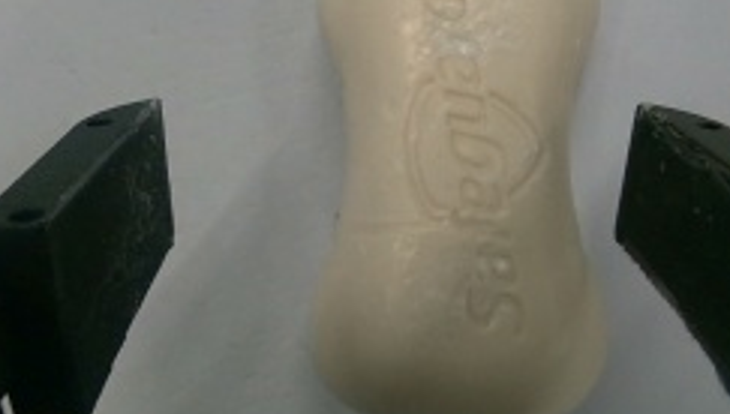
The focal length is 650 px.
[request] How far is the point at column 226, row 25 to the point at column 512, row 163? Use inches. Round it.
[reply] About 3in
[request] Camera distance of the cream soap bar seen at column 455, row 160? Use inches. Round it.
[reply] About 4in
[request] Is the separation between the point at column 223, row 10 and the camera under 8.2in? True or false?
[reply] True
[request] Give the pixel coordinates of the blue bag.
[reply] No blue bag visible
